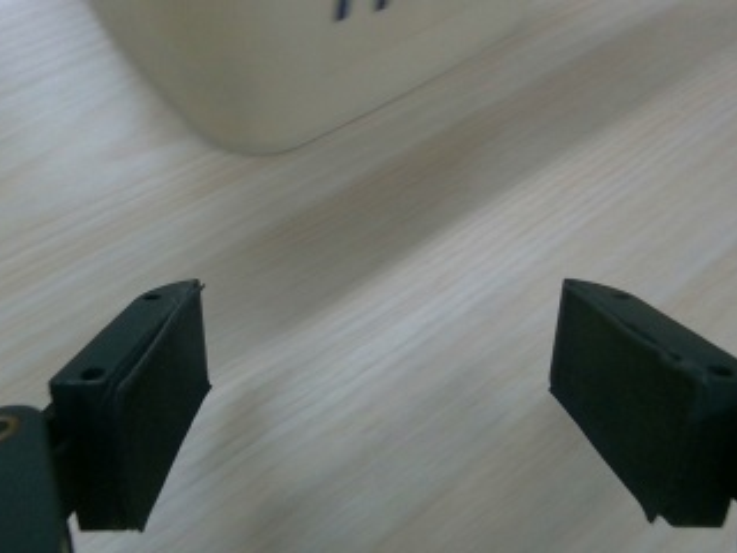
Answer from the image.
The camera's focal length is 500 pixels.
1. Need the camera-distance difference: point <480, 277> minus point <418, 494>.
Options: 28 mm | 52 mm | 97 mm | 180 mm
28 mm
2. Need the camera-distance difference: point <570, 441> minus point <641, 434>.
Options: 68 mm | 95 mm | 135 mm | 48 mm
48 mm
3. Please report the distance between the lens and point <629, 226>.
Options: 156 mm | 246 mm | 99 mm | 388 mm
156 mm
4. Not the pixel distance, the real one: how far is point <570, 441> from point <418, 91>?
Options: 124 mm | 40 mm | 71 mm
124 mm
